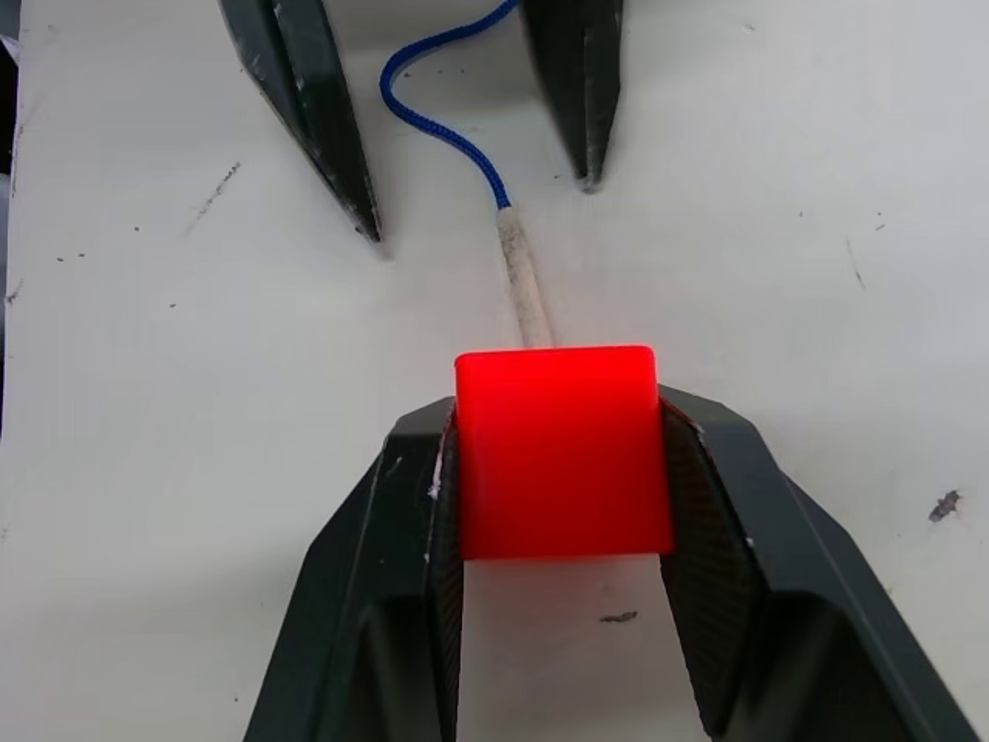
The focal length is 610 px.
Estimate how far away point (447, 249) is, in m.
0.123
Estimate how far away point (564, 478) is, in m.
0.082
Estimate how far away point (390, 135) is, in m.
0.133
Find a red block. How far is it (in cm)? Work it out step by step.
Pixel: (564, 449)
Endpoints: (560, 350), (567, 557)
Apparent size = sqrt((567 - 560)^2 + (557 - 350)^2) = 207 px
Real size ≈ 2.8 cm
Depth = focal length * real size / apparent size = 610 * 2.8 / 207 = 8.3 cm
